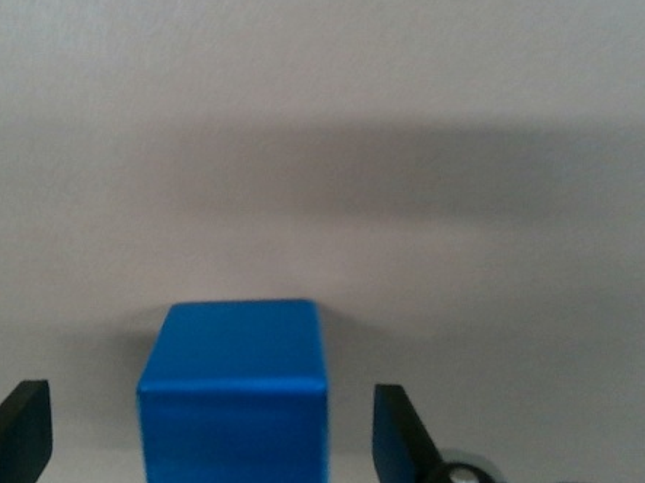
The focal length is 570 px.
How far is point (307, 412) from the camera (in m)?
0.139
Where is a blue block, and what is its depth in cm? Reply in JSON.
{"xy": [233, 377], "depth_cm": 14.2}
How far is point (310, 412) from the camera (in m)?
0.139
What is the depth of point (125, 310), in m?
0.188
